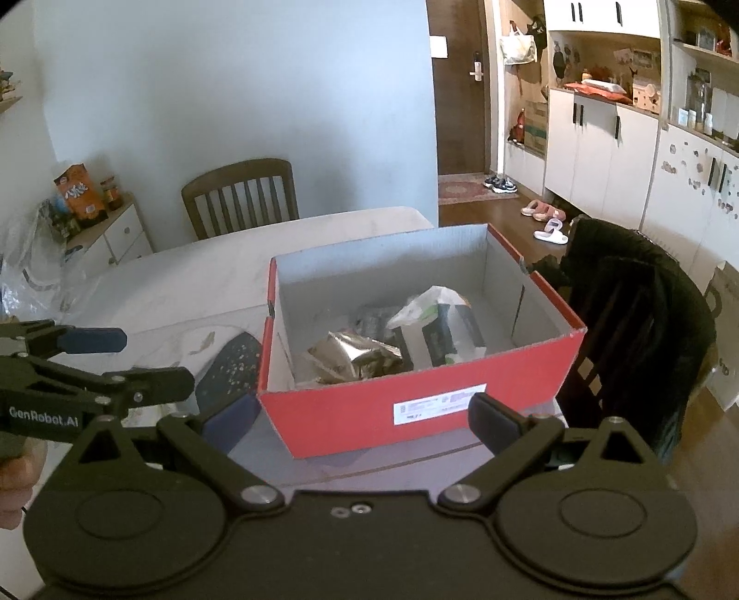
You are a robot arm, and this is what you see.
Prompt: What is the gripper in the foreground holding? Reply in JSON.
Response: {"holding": null}

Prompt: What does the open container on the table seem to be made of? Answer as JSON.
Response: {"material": "cardboard"}

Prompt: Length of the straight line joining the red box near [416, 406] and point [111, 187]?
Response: 144.5 cm

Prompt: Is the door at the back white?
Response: No, the door at the back is dark brown.

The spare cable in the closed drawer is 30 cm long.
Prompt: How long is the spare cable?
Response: 30 cm

